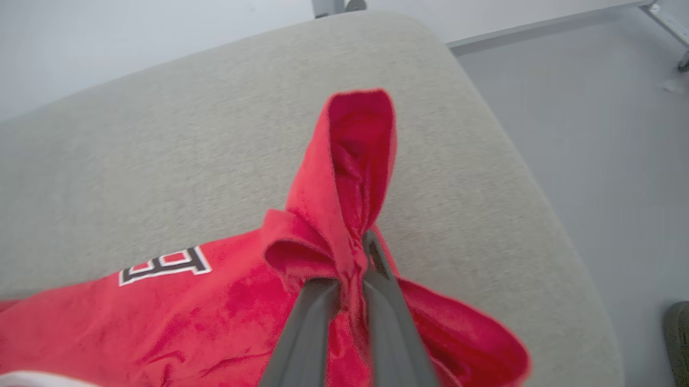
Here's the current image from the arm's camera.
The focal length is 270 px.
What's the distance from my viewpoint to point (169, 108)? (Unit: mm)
Approximately 304 millimetres.
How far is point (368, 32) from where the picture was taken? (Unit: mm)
Approximately 344 millimetres.
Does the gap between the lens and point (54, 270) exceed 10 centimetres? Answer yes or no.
Yes.
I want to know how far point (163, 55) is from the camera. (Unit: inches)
Approximately 18.4 inches.
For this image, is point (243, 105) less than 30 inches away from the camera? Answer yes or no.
Yes.
